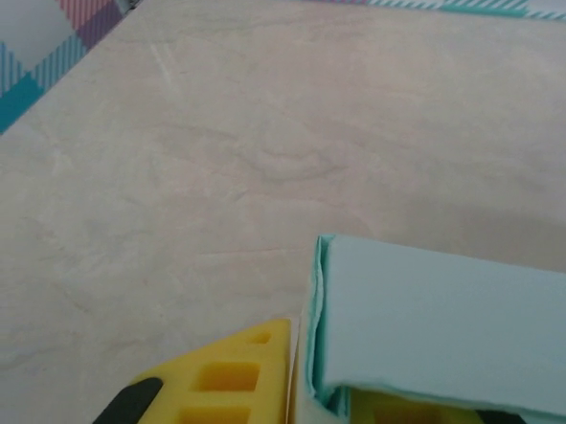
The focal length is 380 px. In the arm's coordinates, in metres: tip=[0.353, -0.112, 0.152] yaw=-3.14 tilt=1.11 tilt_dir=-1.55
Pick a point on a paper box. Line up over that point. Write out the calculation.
Paper box: at (460, 319)
Going straight down, the gripper lands at: (314, 415)
Error right in the picture ≈ 0.027 m
Error up in the picture ≈ -0.007 m (measured in the arm's xy plane; from this camera angle, the point appears above the landing spot)
Picture right, in the arm's axes = (cos(yaw), sin(yaw)) = (cos(-3.14), sin(-3.14)) = (-1.000, -0.002)
Picture up, in the arm's axes = (-sin(yaw), cos(yaw)) = (0.002, -1.000)
Move = error right · picture right + error up · picture up = 0.027 · (-1.000, -0.002) + (-0.007) · (0.002, -1.000) = (-0.027, 0.007) m
New position = tip + move = (0.353, -0.112) + (-0.027, 0.007) = (0.326, -0.105) m
Distance to move = √((-0.027)² + 0.007²) = 0.028 m
Lined up to begin with (within 0.02 m)? 0.028 ≥ 0.02, so no
